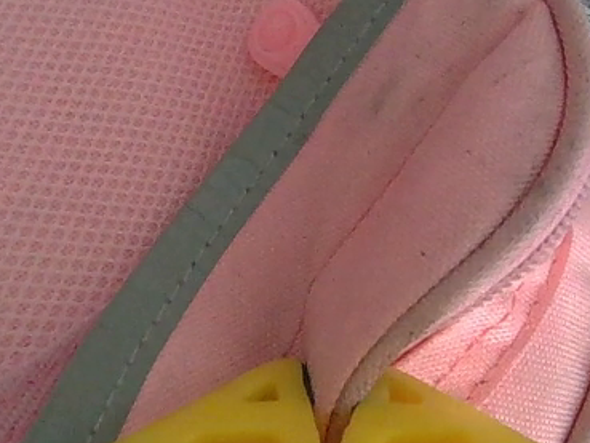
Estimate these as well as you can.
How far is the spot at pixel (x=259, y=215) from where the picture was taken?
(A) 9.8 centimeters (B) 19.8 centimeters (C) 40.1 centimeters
A
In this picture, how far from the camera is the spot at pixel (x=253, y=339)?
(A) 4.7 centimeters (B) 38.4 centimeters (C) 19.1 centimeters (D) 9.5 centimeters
D
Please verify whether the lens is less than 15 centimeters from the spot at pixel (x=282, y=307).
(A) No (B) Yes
B
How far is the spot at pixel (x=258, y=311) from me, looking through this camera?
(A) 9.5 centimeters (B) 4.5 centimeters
A
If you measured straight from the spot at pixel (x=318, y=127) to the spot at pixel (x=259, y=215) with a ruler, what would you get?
1.7 centimeters
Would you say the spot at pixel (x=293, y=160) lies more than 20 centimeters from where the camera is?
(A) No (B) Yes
A
